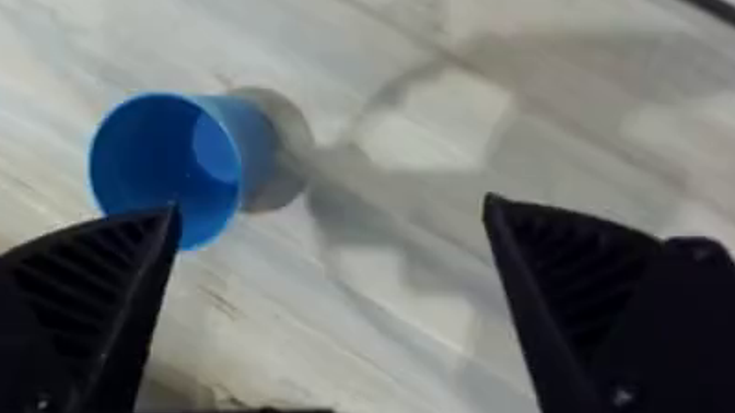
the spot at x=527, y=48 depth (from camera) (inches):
14.6
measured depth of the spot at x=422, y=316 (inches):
16.3
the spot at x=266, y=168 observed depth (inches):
15.1
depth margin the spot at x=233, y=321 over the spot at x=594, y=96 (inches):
2.3
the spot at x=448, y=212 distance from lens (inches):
15.6
